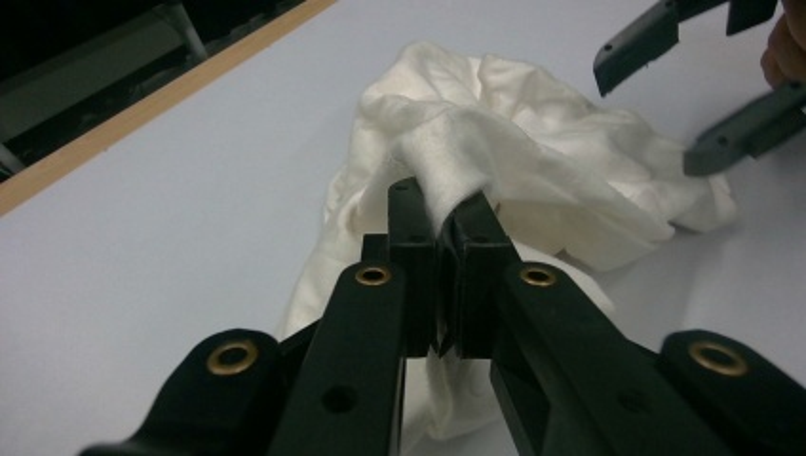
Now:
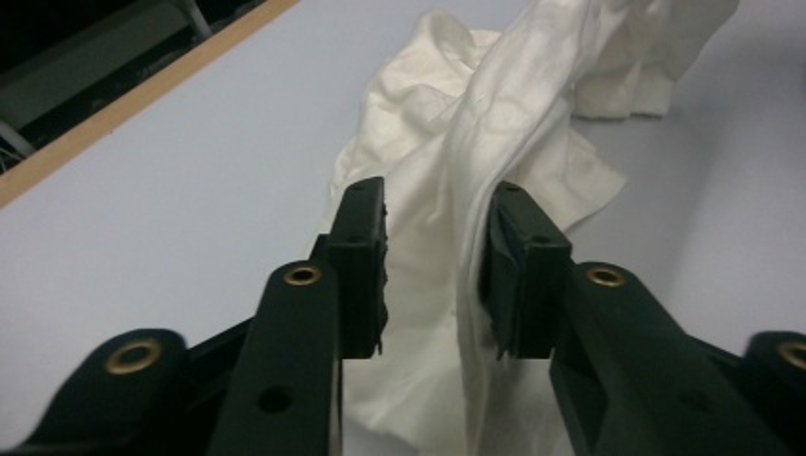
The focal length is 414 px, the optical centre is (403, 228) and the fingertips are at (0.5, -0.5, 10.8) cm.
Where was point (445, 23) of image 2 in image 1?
[431, 52]
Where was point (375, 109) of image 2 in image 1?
[361, 131]
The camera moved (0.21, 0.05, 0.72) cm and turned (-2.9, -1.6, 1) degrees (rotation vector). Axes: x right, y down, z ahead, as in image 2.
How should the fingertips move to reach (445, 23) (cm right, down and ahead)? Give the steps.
Same point in image 1: (431, 52)
Lens distortion: small
Corrected for the turn = (431, 52) rotated by (2.9, 1.6, -1) degrees = (440, 26)
Shift in x = 440 - 445 = -5 px, too small to triangulate
Depth by eye ~ 24.7 cm
Right of the camera = (x - centre x) * depth / focal length = (445 - 403) * 24.7 / 414 = 2.5 cm
Down from the camera = (y - centre y) * depth / focal length = (23 - 228) * 24.7 / 414 = -12.2 cm
From the fingertips = (right, down, depth) - fingertips = (2.5, -12.2, 24.7) - (0.5, -0.5, 10.8) = (2.0, -11.7, 13.9) cm
If I closed now, would that point be between the fingertips? no
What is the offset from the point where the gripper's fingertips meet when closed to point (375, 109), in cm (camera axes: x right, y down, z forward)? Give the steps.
Same point in image 1: (361, 131)
Lens distortion: small
Corrected for the turn = (361, 131) rotated by (2.9, 1.6, -1) degrees = (370, 110)
Shift in x = 370 - 375 = -5 px, too small to triangulate
Depth by eye ~ 21.5 cm
Right of the camera = (x - centre x) * depth / focal length = (375 - 403) * 21.5 / 414 = -1.5 cm
Down from the camera = (y - centre y) * depth / focal length = (109 - 228) * 21.5 / 414 = -6.2 cm
From the fingertips = (right, down, depth) - fingertips = (-1.5, -6.2, 21.5) - (0.5, -0.5, 10.8) = (-2.0, -5.7, 10.7) cm
If I closed now, would that point be between the fingertips? no
